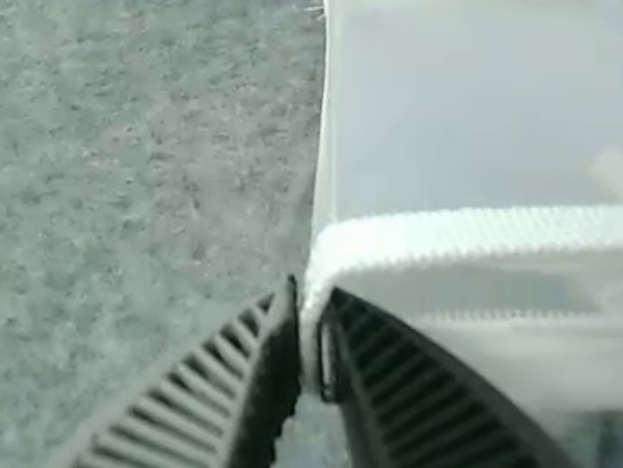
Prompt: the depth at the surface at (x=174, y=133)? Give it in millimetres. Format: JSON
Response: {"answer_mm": 279}

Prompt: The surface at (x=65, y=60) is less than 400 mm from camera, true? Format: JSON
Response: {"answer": true}

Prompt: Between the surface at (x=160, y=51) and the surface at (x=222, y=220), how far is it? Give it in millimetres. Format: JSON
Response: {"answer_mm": 89}

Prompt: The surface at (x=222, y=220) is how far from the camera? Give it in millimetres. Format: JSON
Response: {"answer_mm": 255}

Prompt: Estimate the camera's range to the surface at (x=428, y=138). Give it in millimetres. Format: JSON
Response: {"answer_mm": 239}

